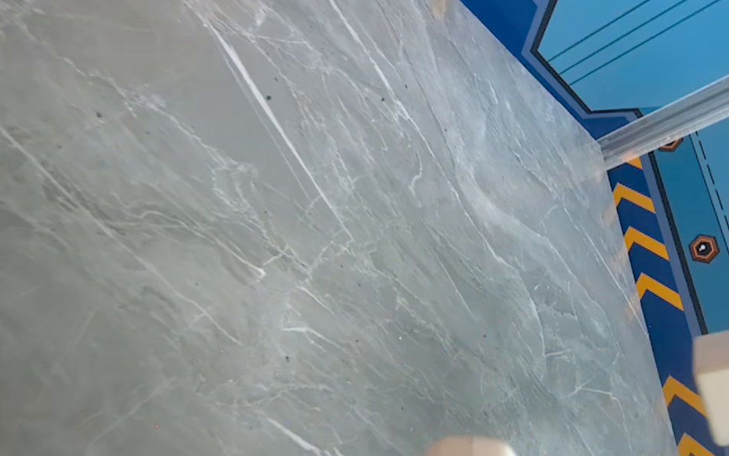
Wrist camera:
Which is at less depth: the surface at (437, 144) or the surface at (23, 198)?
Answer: The surface at (23, 198)
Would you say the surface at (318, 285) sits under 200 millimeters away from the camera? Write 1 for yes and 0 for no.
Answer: 0
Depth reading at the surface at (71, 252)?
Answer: 218 millimeters
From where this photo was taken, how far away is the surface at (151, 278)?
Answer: 235 millimeters
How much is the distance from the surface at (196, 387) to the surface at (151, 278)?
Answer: 46 millimeters
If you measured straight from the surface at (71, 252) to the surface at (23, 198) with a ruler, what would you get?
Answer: 23 millimeters
